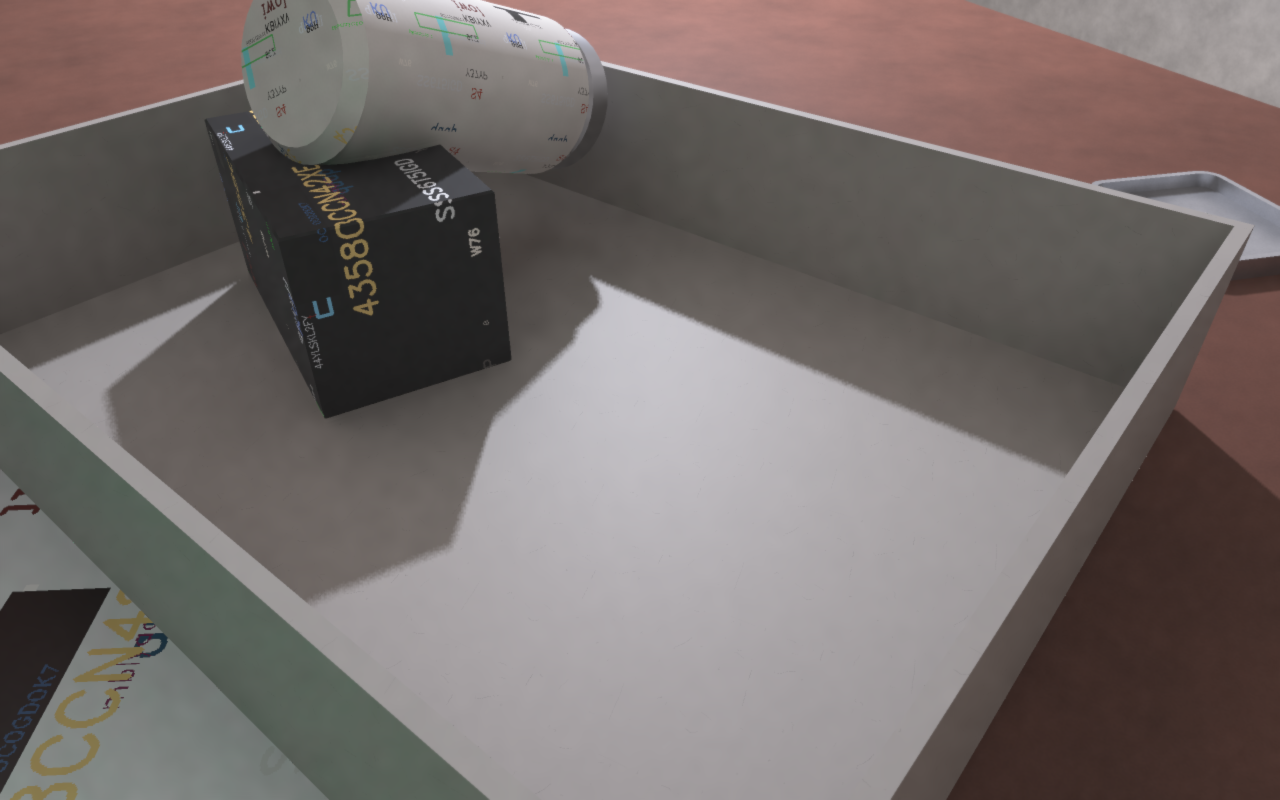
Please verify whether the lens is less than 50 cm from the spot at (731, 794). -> yes
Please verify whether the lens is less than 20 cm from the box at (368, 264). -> no
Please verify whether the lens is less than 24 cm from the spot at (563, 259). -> no
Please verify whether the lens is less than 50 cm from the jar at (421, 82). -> yes
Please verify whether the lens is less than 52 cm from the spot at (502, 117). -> yes
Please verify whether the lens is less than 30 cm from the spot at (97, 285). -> no
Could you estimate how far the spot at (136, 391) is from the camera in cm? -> 35.0 cm
